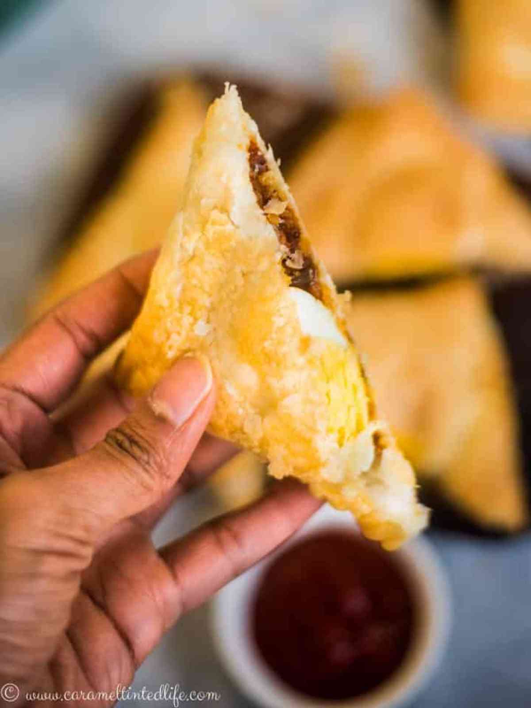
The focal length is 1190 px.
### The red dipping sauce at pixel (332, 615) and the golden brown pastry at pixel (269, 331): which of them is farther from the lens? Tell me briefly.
The red dipping sauce, by depth.

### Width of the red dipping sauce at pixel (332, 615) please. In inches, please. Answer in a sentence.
I'd say 2.1 inches.

